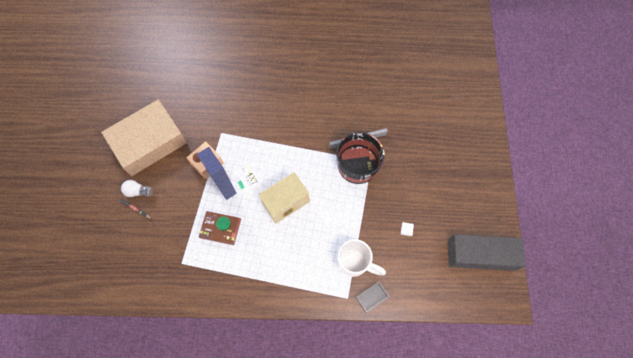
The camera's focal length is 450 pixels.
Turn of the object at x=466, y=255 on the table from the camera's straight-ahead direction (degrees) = 87
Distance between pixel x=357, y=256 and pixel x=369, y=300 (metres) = 0.11
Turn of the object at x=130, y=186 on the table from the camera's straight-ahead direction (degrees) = 81
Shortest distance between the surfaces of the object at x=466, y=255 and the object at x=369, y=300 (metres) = 0.17
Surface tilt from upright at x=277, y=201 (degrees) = 90
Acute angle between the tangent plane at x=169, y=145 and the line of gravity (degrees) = 1
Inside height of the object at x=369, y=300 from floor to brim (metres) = 0.01
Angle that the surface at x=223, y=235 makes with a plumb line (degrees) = 90
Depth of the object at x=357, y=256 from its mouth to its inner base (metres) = 0.09
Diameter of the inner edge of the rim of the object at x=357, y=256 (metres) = 0.07
